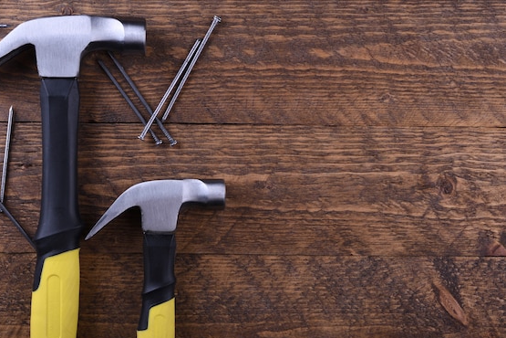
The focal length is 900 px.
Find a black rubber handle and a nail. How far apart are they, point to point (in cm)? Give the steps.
Black rubber handle: pixel (59, 167), depth ≈ 66.9 cm
Nail: pixel (5, 155), depth ≈ 70.4 cm
Gap across the image ≈ 4.9 cm
Depth gap = 70.4 - 66.9 = 3.5 cm
Total distance = √(gap across the image² + depth gap²) = √(4.9² + 3.5²) = 6.0 cm
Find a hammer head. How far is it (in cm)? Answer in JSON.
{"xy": [64, 43], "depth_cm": 66.9}
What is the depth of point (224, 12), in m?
0.712
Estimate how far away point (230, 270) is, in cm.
71.8
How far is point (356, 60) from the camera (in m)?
0.717
